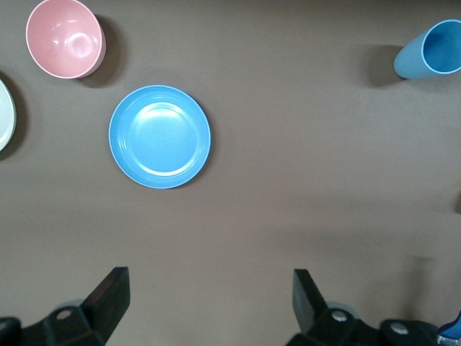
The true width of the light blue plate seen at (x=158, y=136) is 200 millimeters.
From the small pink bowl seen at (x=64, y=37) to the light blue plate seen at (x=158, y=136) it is 253 millimeters.
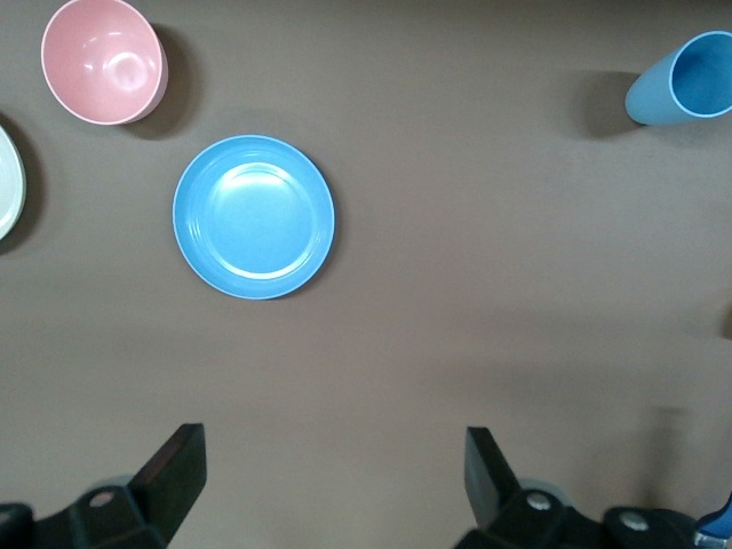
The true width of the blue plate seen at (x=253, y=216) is 199 millimeters.
